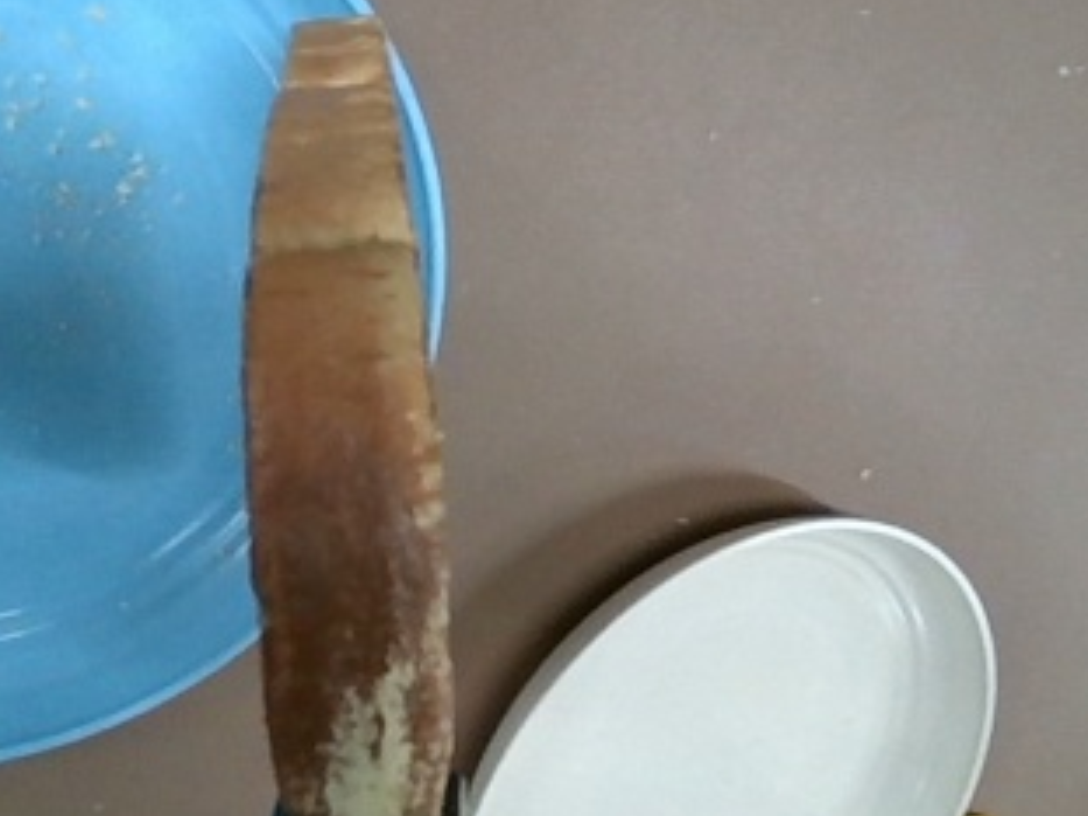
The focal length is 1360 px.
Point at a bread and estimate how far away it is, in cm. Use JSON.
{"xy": [348, 478], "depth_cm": 11.6}
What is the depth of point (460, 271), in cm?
33.7
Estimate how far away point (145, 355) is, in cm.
29.6
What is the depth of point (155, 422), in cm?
30.3
